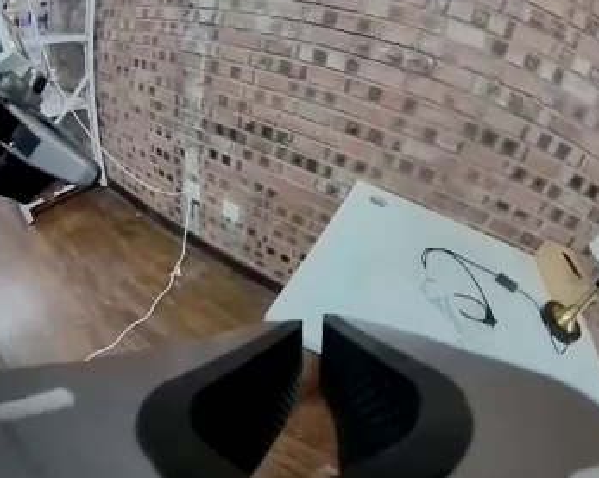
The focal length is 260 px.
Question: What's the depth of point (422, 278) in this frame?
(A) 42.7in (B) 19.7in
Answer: B

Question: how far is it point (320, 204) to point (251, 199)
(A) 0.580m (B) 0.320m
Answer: B

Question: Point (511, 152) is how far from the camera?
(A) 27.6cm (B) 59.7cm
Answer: B

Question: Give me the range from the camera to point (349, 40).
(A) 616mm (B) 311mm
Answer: A

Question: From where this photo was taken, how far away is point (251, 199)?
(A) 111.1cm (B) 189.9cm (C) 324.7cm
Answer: A

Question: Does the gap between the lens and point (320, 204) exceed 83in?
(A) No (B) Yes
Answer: A

